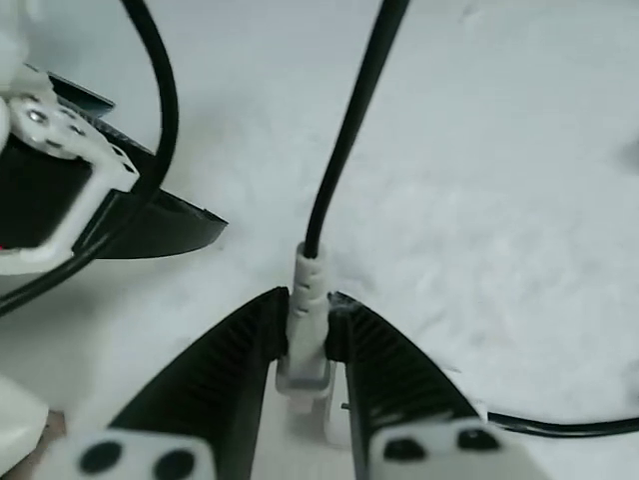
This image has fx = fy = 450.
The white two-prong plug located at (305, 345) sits 127 millimetres from the camera.
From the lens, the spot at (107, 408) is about 187 millimetres away.
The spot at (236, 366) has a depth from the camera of 100 millimetres.
